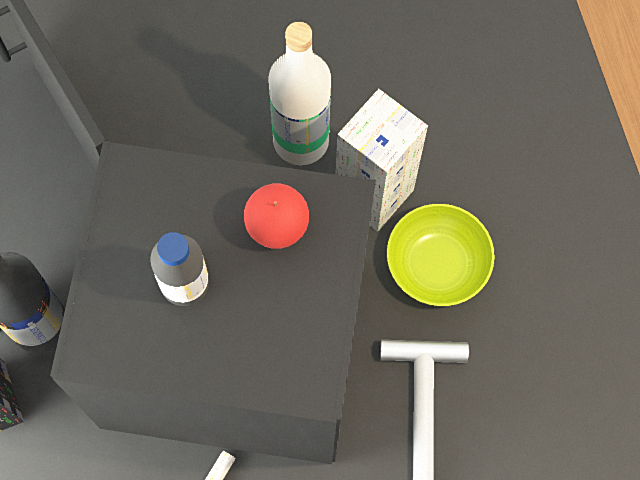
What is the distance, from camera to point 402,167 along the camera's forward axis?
147.9 centimetres

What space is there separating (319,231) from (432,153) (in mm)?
395

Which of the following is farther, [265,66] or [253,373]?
[265,66]

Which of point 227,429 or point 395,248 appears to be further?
point 395,248

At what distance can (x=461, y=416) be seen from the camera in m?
1.547

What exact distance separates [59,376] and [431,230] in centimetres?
56.8

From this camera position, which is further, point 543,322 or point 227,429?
point 543,322

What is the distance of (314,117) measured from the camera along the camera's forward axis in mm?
1516

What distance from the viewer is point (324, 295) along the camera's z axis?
1290 millimetres

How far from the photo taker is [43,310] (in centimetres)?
145.0

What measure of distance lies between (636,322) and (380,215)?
1.184ft

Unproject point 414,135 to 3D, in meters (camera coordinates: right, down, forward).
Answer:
(0.111, -0.122, 1.435)

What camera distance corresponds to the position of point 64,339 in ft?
4.175

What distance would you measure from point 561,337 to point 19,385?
0.696m

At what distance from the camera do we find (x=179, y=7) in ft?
5.672

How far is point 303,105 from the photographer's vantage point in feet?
4.841

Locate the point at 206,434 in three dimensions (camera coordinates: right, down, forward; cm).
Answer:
(-13.4, 23.0, 145.1)
